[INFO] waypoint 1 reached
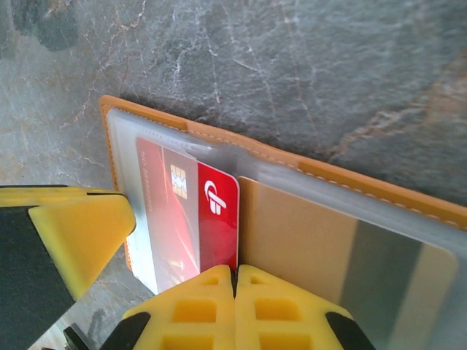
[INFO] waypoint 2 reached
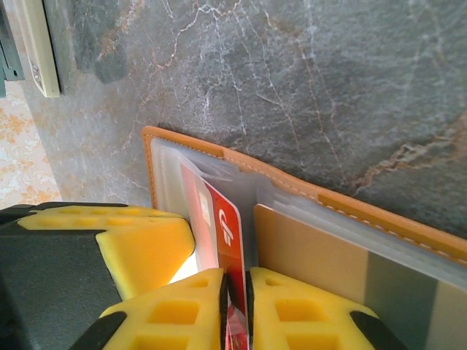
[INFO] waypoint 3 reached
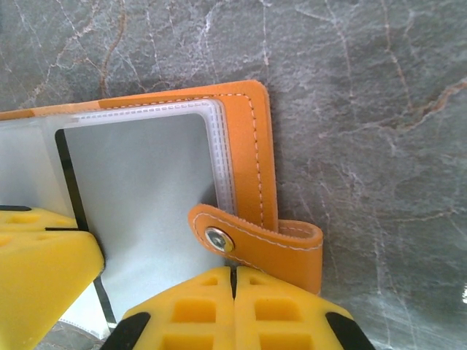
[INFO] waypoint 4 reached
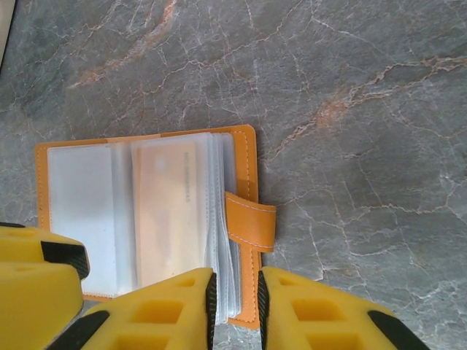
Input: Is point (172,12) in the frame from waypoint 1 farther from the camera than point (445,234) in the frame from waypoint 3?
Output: yes
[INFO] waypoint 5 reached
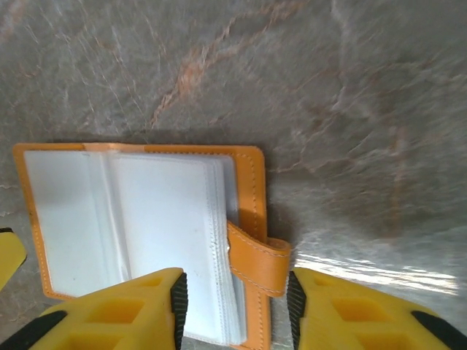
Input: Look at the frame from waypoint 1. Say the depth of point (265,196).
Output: 79 mm
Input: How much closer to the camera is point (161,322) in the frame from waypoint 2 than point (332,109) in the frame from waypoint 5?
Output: 32 mm
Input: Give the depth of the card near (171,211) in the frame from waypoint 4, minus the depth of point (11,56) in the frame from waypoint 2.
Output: -71 mm
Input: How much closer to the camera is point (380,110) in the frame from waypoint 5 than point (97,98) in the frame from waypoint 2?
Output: 96 mm
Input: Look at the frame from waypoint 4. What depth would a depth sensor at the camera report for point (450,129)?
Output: 109 mm
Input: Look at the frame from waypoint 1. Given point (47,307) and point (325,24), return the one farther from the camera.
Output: point (47,307)
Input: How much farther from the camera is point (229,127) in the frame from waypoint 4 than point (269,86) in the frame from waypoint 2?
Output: 68 mm
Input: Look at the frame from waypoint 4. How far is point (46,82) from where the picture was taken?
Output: 219 mm
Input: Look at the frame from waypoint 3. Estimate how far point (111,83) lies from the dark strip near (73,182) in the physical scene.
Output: 38 mm
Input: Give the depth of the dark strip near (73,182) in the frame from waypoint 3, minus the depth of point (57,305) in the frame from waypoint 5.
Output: 34 mm
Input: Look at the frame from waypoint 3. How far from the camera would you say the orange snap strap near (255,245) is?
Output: 77 mm
